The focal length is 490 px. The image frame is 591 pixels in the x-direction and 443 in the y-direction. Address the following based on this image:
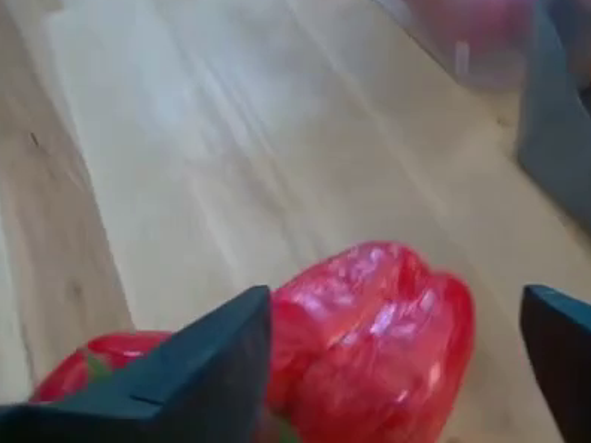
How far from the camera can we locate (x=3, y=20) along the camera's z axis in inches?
12.80

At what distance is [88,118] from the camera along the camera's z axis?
271 mm

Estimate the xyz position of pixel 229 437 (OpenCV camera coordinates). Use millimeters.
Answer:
(-10, 35, 80)

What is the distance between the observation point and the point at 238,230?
221 millimetres

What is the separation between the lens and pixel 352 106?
0.243 m

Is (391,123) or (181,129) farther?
(181,129)

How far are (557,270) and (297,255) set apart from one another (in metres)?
0.107

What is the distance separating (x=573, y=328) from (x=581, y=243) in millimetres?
129

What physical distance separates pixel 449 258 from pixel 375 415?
9.6 centimetres

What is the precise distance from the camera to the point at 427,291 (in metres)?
0.144

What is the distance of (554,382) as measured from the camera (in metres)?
0.085

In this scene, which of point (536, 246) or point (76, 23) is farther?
point (76, 23)

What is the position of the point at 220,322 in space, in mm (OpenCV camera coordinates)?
(-12, 17, 84)

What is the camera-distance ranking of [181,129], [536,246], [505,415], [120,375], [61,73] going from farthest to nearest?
[61,73] > [181,129] > [536,246] > [505,415] > [120,375]

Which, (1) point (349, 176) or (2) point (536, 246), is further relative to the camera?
(1) point (349, 176)

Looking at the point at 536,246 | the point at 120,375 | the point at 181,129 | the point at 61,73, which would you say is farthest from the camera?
the point at 61,73

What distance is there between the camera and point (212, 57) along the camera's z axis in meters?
0.277

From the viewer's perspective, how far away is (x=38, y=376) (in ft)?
0.680

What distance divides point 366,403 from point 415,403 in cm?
1.3

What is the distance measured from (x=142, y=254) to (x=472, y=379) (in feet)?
0.488

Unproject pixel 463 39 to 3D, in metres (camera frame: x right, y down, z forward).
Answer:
(0.085, -0.092, 0.238)

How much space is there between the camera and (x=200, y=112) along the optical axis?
259 millimetres

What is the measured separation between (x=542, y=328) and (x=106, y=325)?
0.579ft
